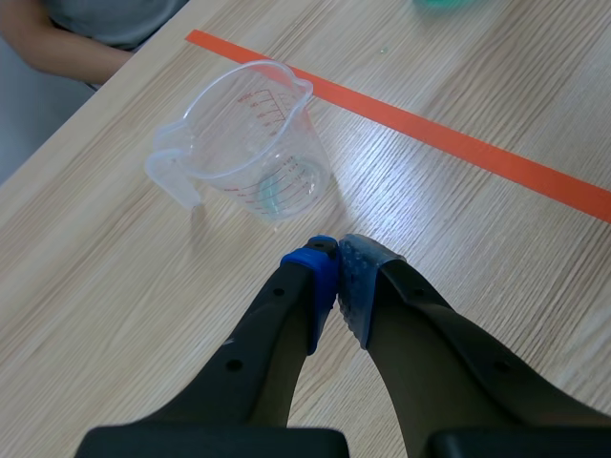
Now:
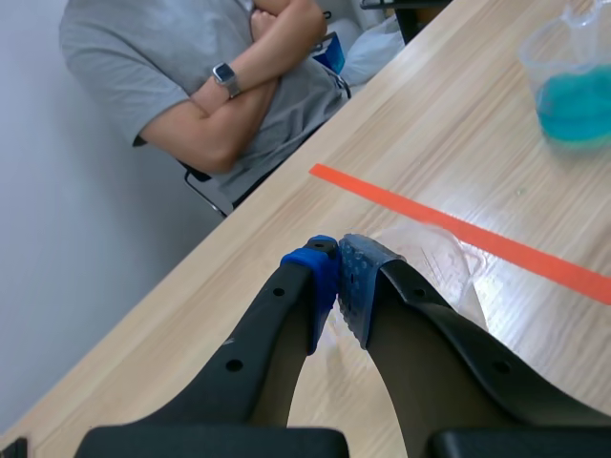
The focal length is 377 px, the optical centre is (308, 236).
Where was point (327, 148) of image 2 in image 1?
[206, 13]
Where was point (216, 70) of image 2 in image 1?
out of view
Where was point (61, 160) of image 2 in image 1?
out of view
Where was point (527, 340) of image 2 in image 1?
[367, 181]
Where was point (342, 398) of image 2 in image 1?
[202, 249]
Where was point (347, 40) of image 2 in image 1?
out of view
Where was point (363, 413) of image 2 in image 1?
[220, 259]
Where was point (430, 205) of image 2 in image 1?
[300, 67]
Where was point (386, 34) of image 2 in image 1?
out of view
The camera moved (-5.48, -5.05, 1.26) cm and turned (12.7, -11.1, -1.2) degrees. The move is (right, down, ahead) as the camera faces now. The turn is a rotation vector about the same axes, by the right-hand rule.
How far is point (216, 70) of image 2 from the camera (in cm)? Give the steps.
In image 1: out of view, so can't triangulate
Depth ≈ 72.0 cm
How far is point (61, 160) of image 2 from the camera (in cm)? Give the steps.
In image 1: out of view, so can't triangulate
Depth ≈ 72.7 cm
